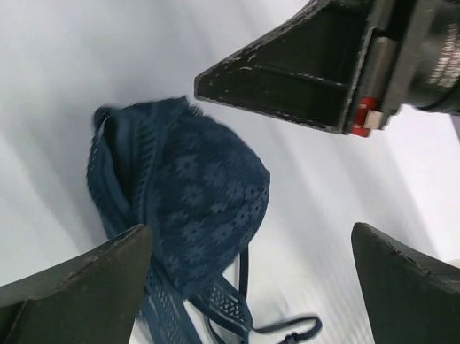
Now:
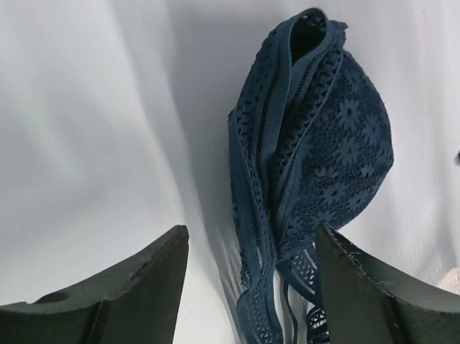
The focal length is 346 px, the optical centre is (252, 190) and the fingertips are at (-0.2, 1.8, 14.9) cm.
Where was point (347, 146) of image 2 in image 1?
[192, 191]
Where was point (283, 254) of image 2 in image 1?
[181, 289]
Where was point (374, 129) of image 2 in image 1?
[217, 173]
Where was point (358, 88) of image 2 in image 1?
[196, 145]
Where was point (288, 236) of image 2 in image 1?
[173, 273]
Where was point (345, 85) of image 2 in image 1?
[179, 145]
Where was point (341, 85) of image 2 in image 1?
[176, 145]
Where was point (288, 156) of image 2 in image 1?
[137, 208]
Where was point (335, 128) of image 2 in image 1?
[176, 180]
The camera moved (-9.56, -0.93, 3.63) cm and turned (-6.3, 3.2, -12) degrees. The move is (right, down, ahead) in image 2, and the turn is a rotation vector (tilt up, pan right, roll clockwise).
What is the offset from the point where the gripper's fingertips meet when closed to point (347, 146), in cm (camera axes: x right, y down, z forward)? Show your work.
In image 1: (192, 191)
Lens distortion: small
Corrected for the turn = (192, 191) rotated by (6.3, -3.2, 12) degrees = (177, 138)
Parallax in x = 177 − 347 = -170 px
Pixels from centre = 177 − 252 = -75 px
Depth = (focal length × move right − pixels from centre × move ahead) ÷ parallax = (346 × (-9.56) − (-75) × 3.63) ÷ (-170) = (-3307.76 − (-272.25)) ÷ (-170) = -3035.51 ÷ (-170) = 17.9 cm
Right of the camera = (x − centre x) × depth ÷ focal length = (347 − 252) × 17.9 ÷ 346 = 4.9 cm
Down from the camera = (y − centre y) × depth ÷ focal length = (146 − 190) × 17.9 ÷ 346 = -2.3 cm
From the fingertips = (right, down, depth) − fingertips = (4.9, -2.3, 17.9) − (-0.2, 1.8, 14.9) = (5.1, -4.1, 3.0) cm
Between the fingers? no
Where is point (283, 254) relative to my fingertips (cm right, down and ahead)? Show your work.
In image 1: (181, 289)
Lens distortion: small
Corrected for the turn = (181, 289) rotated by (6.3, -3.2, 12) degrees = (148, 232)
Parallax in x = 148 − 283 = -135 px
Pixels from centre = 148 − 252 = -104 px
Depth = (focal length × move right − pixels from centre × move ahead) ÷ parallax = (346 × (-9.56) − (-104) × 3.63) ÷ (-135) = (-3307.76 − (-377.52)) ÷ (-135) = -2930.24 ÷ (-135) = 21.7 cm
Right of the camera = (x − centre x) × depth ÷ focal length = (283 − 252) × 21.7 ÷ 346 = 1.9 cm
Down from the camera = (y − centre y) × depth ÷ focal length = (254 − 190) × 21.7 ÷ 346 = 4.0 cm
From the fingertips = (right, down, depth) − fingertips = (1.9, 4.0, 21.7) − (-0.2, 1.8, 14.9) = (2.1, 2.2, 6.8) cm
Between the fingers? no
